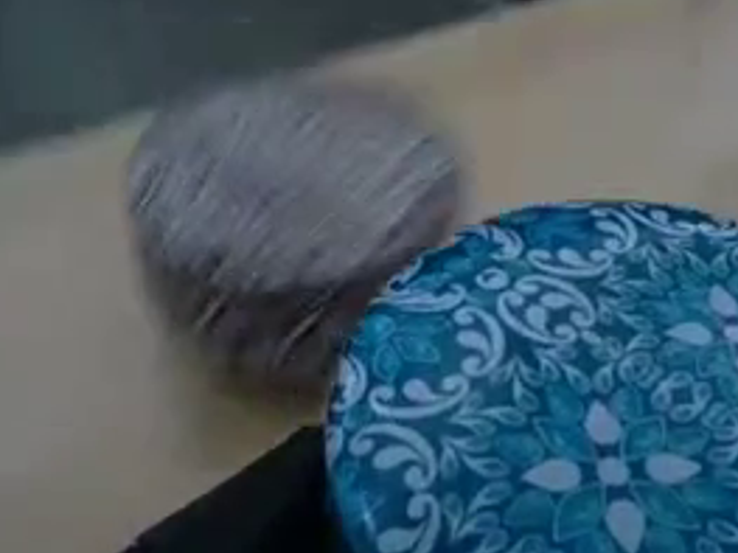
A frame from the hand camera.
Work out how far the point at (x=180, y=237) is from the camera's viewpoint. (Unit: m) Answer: ~0.160 metres.
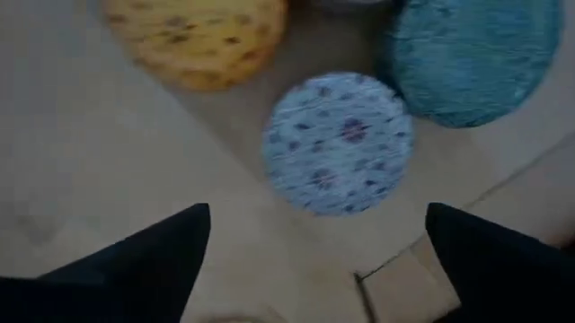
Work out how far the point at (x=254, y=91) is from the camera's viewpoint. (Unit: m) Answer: ~0.189 metres.
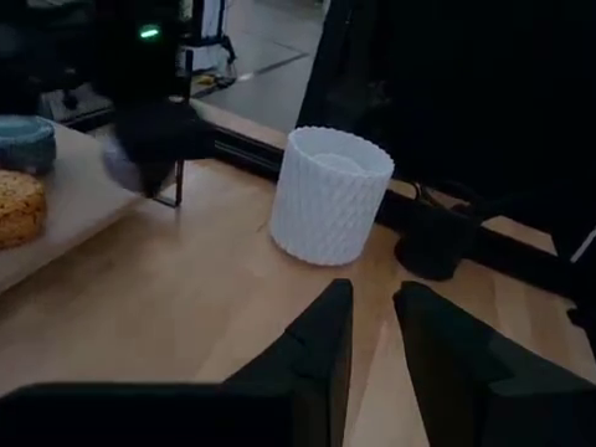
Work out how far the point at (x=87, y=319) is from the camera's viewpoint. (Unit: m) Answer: ~0.344 metres.
